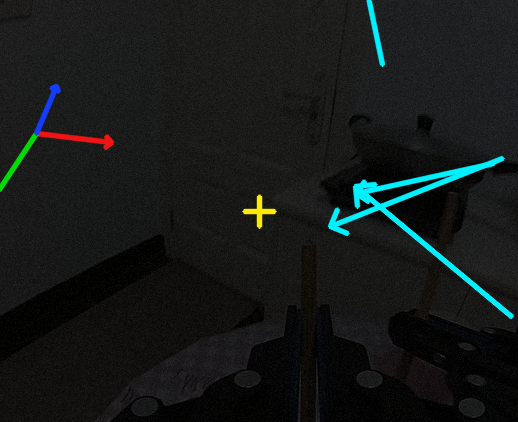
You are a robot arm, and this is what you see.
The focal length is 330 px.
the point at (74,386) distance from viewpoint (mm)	967
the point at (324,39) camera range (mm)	958
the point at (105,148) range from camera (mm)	1386
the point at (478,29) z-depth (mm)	664
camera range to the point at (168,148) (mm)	1580
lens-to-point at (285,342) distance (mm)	93
